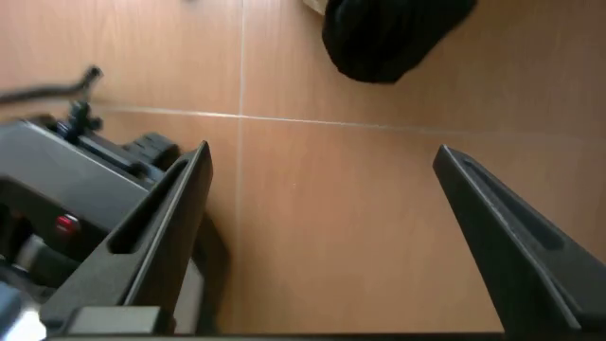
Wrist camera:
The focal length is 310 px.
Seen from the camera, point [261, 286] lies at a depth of 711 millimetres.
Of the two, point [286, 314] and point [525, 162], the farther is point [286, 314].
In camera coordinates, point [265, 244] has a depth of 690 millimetres.
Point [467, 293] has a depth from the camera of 667 millimetres.
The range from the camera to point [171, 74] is 647 millimetres.
